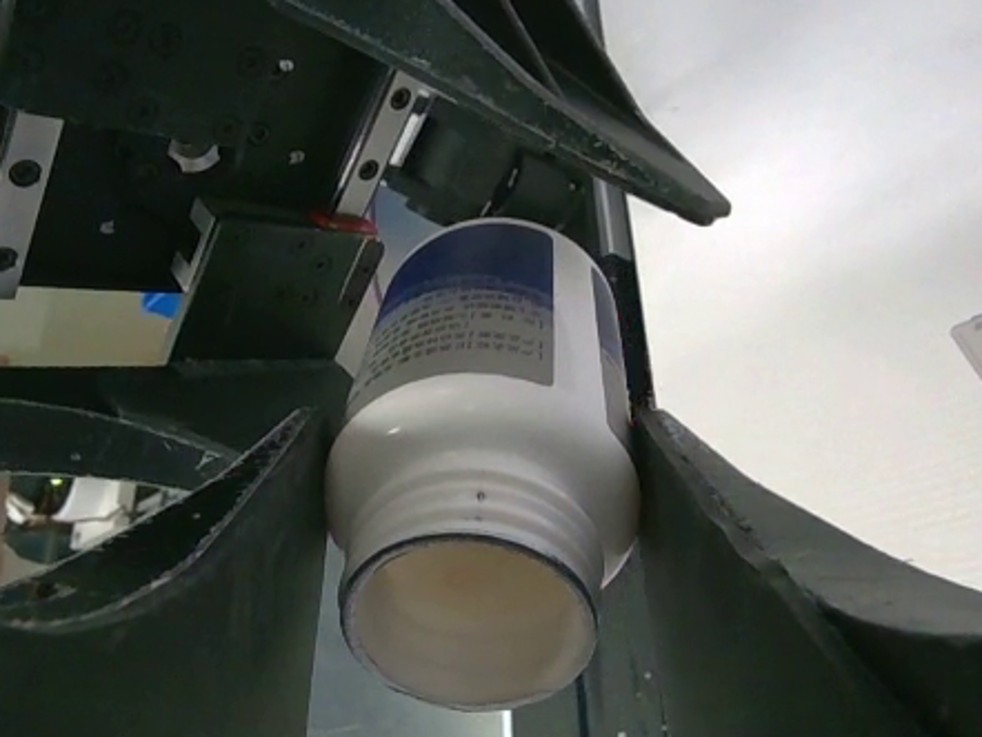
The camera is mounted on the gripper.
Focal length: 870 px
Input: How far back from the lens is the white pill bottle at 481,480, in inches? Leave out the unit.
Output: 4.5
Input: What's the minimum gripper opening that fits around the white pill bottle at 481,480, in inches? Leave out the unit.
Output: 1.7
